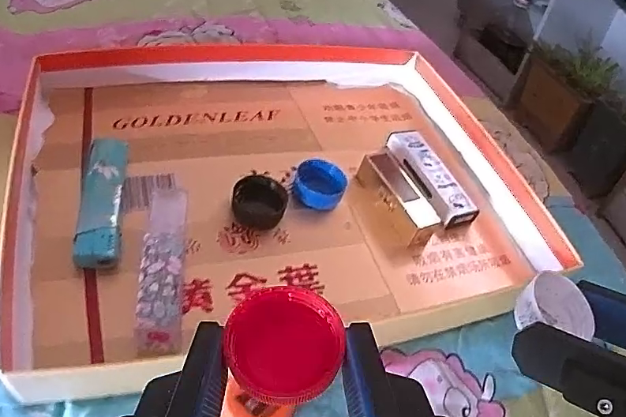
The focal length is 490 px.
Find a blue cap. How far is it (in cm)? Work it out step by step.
Location: (319, 185)
Edge pixels: (293, 175), (344, 195)
Apparent size = sqrt((344 - 293)^2 + (195 - 175)^2) = 55 px
True size ≈ 3.2 cm
Depth = focal length * true size / apparent size = 490 * 3.2 / 55 = 28.5 cm
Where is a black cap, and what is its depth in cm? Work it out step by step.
Location: (260, 199)
Edge pixels: (231, 194), (285, 212)
Apparent size = sqrt((285 - 231)^2 + (212 - 194)^2) = 57 px
True size ≈ 3.1 cm
Depth = focal length * true size / apparent size = 490 * 3.1 / 57 = 26.6 cm
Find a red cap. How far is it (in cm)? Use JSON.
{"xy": [283, 345], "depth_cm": 12.1}
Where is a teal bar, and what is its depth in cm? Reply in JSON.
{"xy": [98, 200], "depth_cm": 23.8}
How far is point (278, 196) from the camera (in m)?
0.270
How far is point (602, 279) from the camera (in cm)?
29.1
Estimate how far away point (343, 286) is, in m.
0.249
